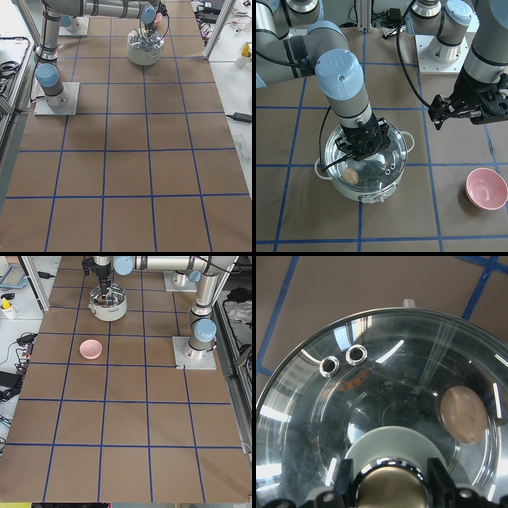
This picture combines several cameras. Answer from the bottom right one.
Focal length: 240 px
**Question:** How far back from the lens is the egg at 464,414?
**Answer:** about 9 in

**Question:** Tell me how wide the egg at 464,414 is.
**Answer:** about 2 in

